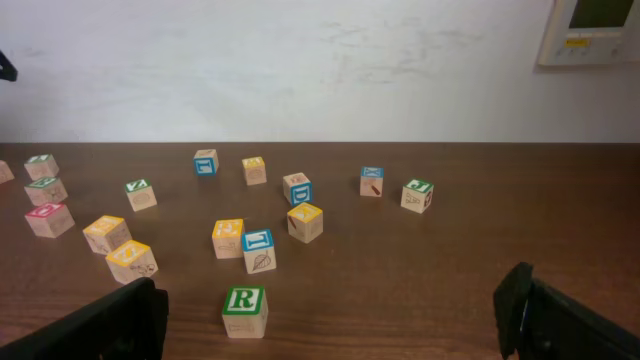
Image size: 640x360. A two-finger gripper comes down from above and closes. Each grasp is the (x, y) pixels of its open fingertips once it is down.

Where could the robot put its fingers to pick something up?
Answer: [[115, 207], [167, 191]]

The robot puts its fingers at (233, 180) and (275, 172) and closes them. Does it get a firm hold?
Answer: Yes

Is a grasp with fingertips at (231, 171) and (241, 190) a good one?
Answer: No

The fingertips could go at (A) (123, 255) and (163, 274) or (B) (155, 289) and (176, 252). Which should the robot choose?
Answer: A

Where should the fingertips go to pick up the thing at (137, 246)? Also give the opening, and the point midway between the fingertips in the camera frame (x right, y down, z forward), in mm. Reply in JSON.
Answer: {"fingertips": [[106, 291], [156, 249]], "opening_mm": 64, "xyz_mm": [-190, 93, 334]}

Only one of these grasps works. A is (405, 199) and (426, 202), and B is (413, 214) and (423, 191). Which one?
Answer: B

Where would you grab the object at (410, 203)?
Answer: [[394, 197], [438, 204]]

